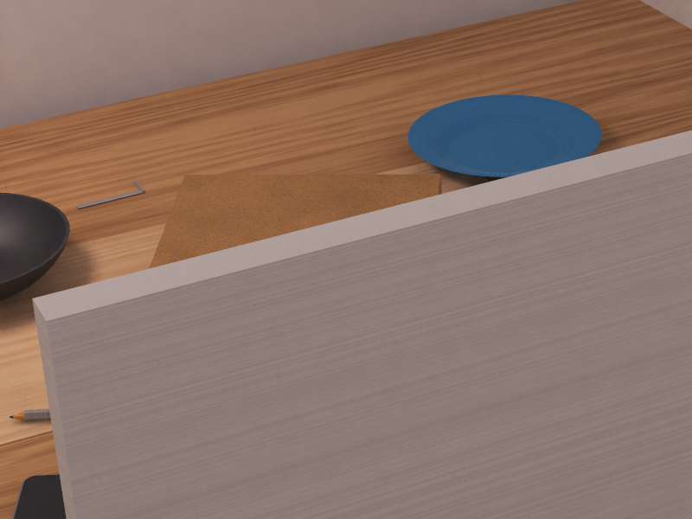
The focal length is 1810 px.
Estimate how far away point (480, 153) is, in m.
1.650
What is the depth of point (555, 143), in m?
1.661
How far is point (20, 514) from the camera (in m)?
1.198
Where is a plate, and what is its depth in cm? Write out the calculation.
Pixel: (503, 135)
Opposite edges: (408, 141), (600, 131)
Size in pixels = sqrt((600 - 408)^2 + (141 - 131)^2) = 192 px
Real size ≈ 17.5 cm
Depth = focal length * real size / size in pixels = 1810 * 17.5 / 192 = 165.0 cm
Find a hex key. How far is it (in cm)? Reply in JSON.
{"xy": [114, 198], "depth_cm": 161.3}
